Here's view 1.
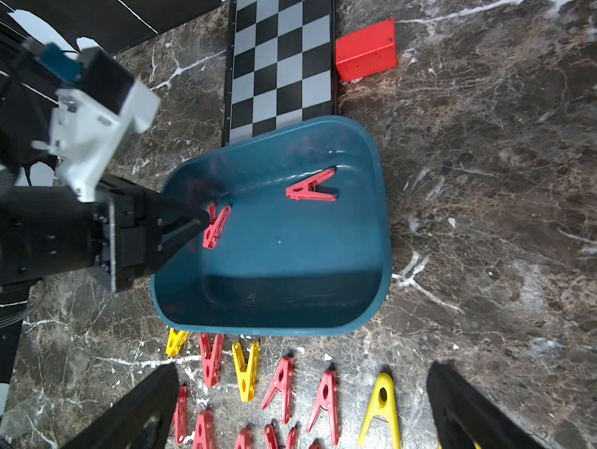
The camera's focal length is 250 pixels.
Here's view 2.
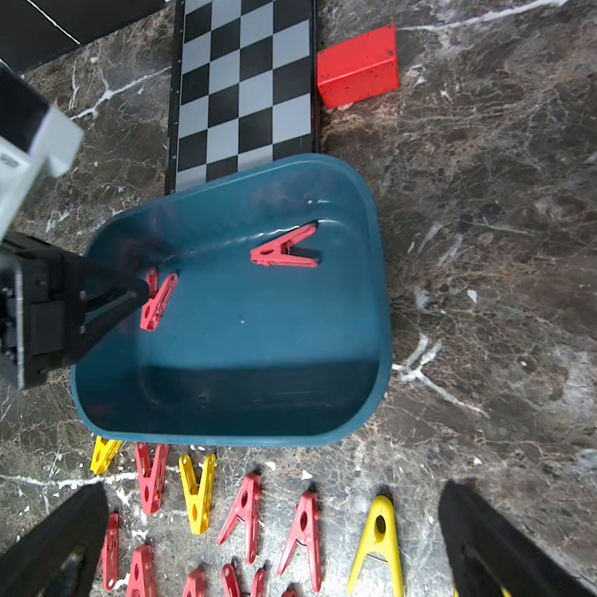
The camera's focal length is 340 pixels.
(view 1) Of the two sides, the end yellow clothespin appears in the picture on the left.
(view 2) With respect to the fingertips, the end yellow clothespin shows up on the left side of the frame.
